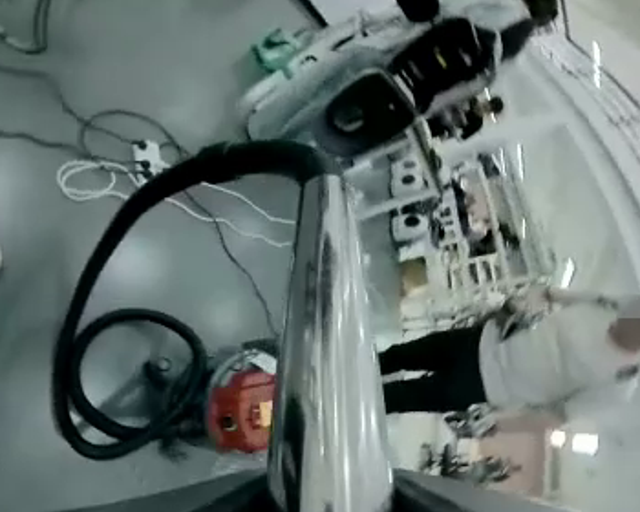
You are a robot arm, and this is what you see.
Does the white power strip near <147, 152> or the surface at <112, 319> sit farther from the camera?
white power strip near <147, 152>

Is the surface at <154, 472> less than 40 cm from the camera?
No.

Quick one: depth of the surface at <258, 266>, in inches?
53.2

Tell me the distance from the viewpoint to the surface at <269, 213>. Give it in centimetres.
152.9

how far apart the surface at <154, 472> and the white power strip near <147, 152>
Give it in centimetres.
113.7

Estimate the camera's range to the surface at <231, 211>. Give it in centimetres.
129.9

